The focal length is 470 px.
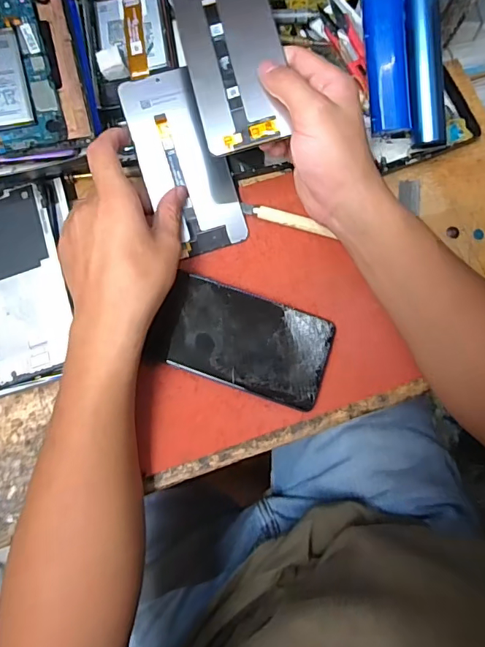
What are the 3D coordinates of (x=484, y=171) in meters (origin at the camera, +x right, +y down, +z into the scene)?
(0.224, -0.142, 0.417)

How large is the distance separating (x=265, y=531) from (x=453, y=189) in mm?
406

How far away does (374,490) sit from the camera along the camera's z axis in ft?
1.717

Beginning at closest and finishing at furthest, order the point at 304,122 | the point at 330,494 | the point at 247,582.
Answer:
the point at 304,122
the point at 247,582
the point at 330,494

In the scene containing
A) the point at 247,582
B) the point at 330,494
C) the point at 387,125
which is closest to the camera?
the point at 387,125

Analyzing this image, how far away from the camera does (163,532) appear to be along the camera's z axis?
571 mm

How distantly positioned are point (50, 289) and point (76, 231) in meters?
0.070

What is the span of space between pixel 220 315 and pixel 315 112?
0.170 m

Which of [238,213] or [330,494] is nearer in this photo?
[238,213]

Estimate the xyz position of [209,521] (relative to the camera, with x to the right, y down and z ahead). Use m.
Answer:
(-0.040, 0.239, 0.608)

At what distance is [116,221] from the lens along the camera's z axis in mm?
317

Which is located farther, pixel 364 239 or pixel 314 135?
pixel 364 239

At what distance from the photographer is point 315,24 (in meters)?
0.416

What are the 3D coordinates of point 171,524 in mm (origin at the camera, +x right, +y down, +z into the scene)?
(-83, 231, 581)

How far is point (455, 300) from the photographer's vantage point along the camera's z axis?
324 mm

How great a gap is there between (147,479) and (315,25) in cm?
42.9

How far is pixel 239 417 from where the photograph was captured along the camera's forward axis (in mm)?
377

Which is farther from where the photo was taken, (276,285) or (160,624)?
(160,624)

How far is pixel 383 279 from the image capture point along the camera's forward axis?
339mm

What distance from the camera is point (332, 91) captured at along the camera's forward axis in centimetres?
30.7

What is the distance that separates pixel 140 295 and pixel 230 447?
13.9cm

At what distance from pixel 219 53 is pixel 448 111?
0.229 metres

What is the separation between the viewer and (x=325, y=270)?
1.296 feet
